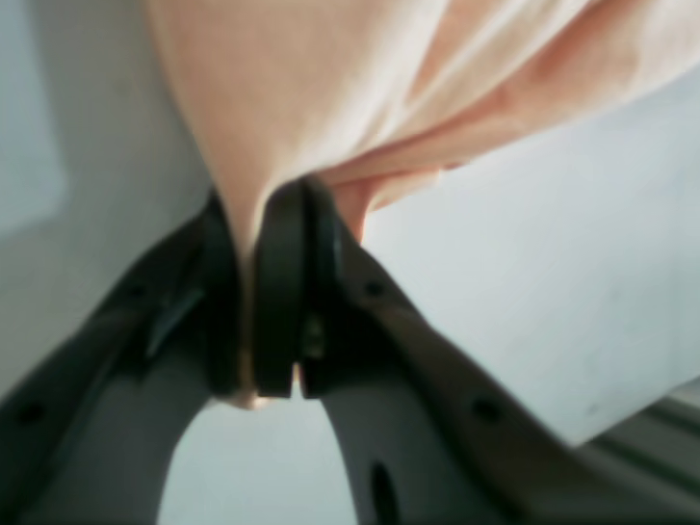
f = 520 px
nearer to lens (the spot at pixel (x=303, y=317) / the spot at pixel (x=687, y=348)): the spot at pixel (x=303, y=317)
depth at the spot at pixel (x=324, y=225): 10 centimeters
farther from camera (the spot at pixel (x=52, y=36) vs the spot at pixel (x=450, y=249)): the spot at pixel (x=450, y=249)
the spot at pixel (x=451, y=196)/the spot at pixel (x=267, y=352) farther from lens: the spot at pixel (x=451, y=196)
